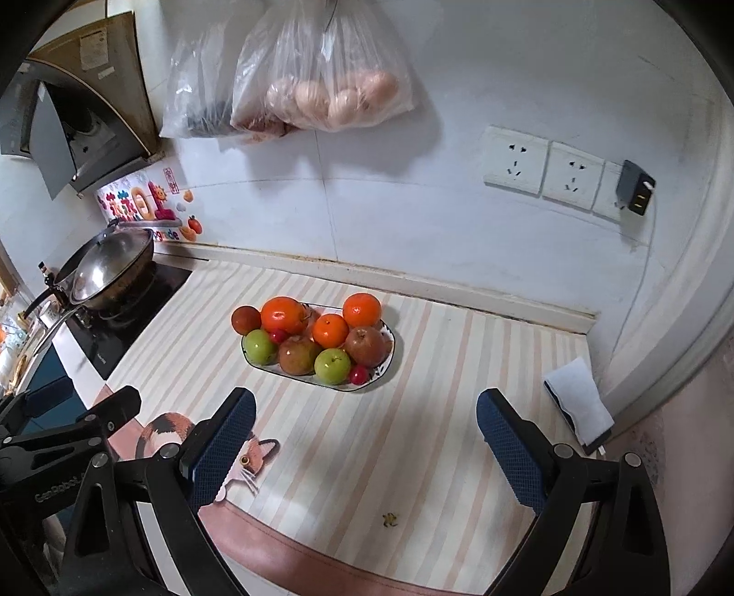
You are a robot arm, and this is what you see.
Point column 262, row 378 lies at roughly 45.4 cm from the camera.
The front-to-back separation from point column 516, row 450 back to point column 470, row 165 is 26.6 cm.
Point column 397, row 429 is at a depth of 38.0 cm.
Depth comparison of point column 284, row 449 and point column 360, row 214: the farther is point column 360, row 214.
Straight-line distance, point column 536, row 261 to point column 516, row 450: 42.7 cm.
